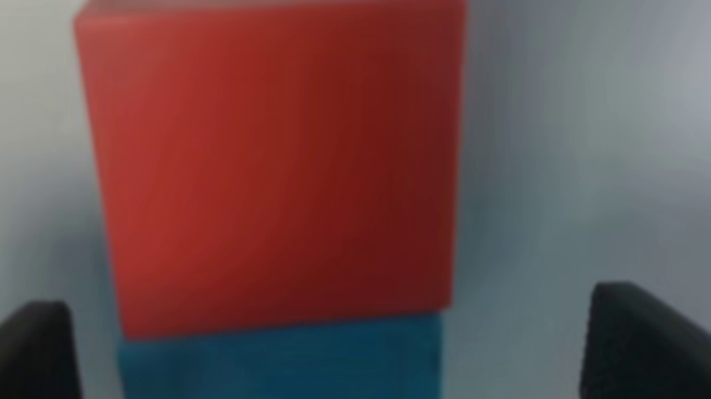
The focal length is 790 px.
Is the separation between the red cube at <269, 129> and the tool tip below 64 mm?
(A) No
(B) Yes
B
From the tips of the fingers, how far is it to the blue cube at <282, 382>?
0.021 m
